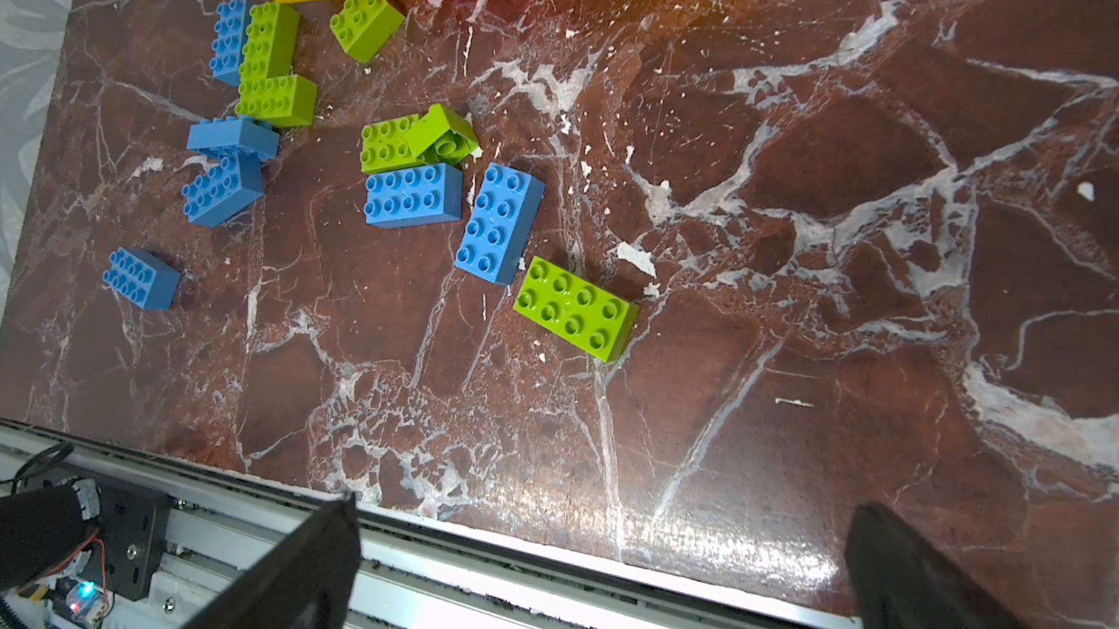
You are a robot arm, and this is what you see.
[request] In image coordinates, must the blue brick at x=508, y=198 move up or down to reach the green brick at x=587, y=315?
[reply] Down
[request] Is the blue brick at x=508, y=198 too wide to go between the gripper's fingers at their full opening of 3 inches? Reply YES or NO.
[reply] NO
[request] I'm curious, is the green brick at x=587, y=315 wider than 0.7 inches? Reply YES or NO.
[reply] YES
